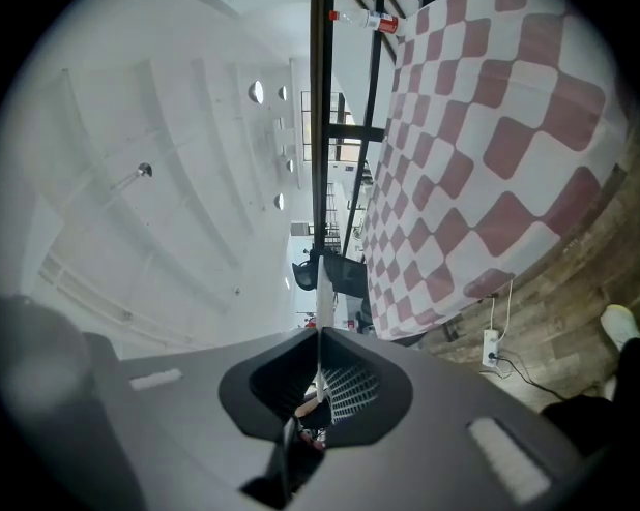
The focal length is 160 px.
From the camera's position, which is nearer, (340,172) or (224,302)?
(224,302)

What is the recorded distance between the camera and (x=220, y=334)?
11.432ft

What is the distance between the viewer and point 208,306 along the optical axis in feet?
10.799

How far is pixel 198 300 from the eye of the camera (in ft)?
9.851

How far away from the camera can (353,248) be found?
602.8 centimetres

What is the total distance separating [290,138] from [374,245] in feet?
20.550

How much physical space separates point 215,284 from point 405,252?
14.867 feet

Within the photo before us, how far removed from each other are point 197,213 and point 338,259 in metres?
3.789

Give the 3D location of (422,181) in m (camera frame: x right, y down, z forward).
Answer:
(0.264, -0.193, 0.342)

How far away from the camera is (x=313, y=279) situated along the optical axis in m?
1.270

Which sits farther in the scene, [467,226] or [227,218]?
[227,218]

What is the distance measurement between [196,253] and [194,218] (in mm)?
815

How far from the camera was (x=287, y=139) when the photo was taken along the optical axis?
5.044 meters

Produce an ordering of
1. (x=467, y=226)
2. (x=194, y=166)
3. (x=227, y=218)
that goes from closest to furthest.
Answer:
1. (x=467, y=226)
2. (x=194, y=166)
3. (x=227, y=218)

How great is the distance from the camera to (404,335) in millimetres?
492

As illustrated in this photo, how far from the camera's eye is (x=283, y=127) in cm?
478.4

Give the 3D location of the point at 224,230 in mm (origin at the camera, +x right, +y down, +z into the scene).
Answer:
(-2784, -738, 4149)

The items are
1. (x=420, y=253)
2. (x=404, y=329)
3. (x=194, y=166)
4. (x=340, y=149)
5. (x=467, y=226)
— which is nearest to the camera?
(x=467, y=226)

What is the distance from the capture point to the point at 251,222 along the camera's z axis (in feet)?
17.600

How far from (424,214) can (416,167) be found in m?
0.140

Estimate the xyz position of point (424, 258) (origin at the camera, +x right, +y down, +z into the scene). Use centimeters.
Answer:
(26.5, 0.6, 35.6)

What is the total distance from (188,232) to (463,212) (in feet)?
13.682

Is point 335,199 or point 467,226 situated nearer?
point 467,226
